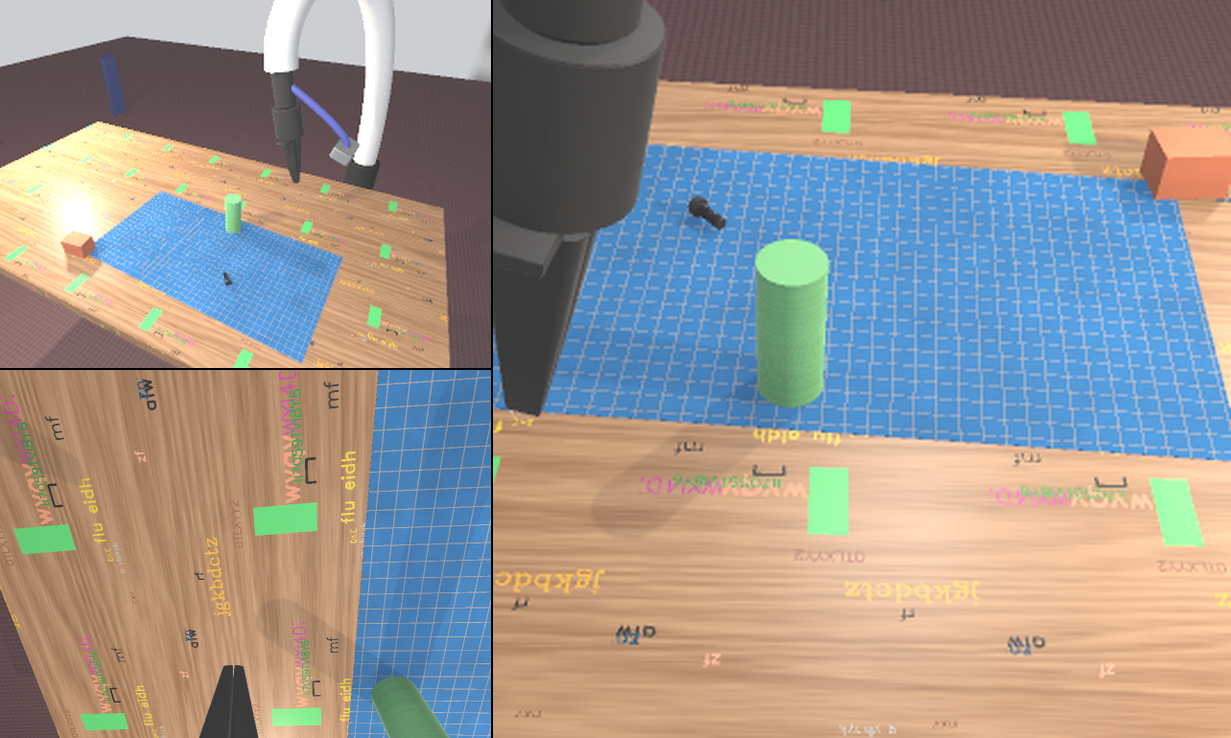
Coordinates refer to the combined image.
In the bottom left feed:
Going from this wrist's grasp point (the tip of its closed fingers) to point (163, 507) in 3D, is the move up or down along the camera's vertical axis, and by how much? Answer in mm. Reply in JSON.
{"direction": "up", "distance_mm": 83}

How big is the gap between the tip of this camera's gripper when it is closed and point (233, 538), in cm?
9.8

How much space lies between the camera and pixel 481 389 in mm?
164

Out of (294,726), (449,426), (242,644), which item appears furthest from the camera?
(294,726)

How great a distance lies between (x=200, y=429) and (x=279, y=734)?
0.833 feet

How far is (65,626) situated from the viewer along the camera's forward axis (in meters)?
0.23

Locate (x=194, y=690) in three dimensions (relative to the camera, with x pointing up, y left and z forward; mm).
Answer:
(-116, 43, 246)

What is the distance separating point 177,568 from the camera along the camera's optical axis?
0.21 metres

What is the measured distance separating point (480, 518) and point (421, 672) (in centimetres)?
12.2

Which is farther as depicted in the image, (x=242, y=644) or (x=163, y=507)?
(x=242, y=644)

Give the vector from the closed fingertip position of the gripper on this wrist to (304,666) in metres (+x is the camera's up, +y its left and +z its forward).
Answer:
(-0.038, -0.052, 0.107)

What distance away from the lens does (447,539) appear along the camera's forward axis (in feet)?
0.63

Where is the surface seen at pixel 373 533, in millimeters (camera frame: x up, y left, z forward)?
(14, -85, 194)

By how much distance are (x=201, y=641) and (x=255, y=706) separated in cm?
7.7

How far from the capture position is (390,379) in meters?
0.17

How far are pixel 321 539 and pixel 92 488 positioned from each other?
0.517ft

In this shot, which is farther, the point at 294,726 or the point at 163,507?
the point at 294,726

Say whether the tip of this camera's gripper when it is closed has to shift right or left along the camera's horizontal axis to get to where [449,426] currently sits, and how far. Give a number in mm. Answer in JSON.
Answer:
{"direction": "right", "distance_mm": 125}

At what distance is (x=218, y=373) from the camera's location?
170mm

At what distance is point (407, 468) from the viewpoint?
18.0 cm

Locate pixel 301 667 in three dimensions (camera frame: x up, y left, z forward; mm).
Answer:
(-91, -45, 232)

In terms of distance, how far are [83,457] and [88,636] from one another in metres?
0.14

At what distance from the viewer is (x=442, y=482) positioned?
0.18 m

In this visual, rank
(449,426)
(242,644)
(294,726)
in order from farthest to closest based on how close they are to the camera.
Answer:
(294,726) > (242,644) > (449,426)

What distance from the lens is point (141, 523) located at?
20.2 cm

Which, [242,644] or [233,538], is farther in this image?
[242,644]

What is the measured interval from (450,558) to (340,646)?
0.10m
